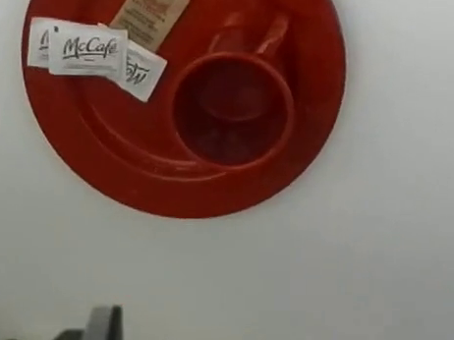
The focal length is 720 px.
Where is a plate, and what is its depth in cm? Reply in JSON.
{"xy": [185, 192], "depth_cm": 64.1}
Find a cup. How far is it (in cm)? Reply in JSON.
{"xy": [233, 112], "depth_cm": 59.6}
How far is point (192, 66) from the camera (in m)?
0.512
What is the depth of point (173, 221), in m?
0.672
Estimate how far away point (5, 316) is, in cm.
77.5
